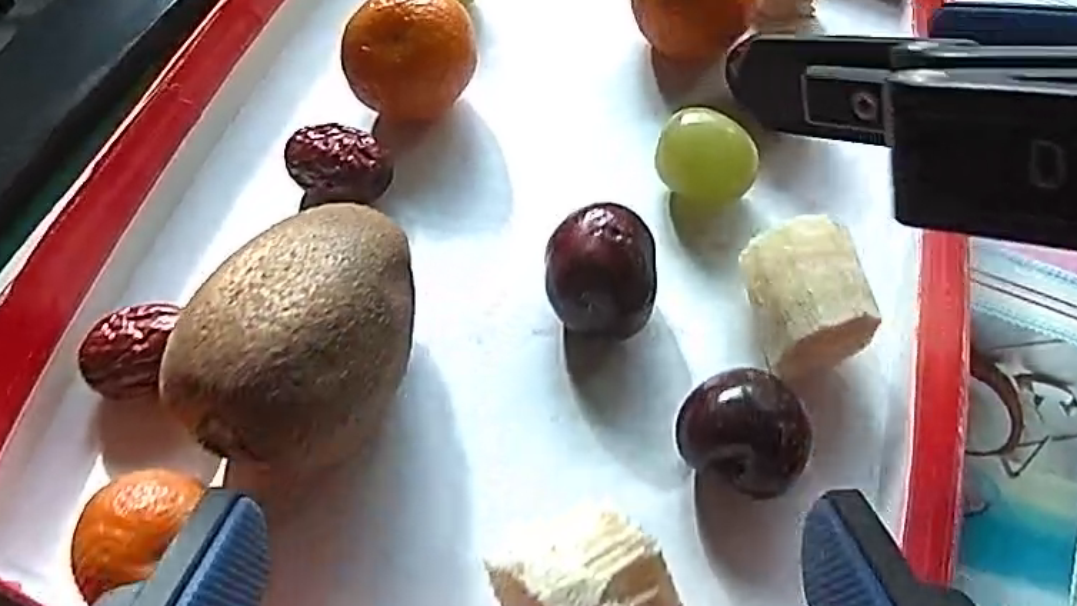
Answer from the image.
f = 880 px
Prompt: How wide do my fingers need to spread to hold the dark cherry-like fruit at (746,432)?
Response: 2.7 cm

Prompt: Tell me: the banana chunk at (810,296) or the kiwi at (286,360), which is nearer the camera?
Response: the kiwi

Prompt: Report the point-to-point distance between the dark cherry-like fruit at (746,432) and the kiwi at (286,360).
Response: 8.7 cm

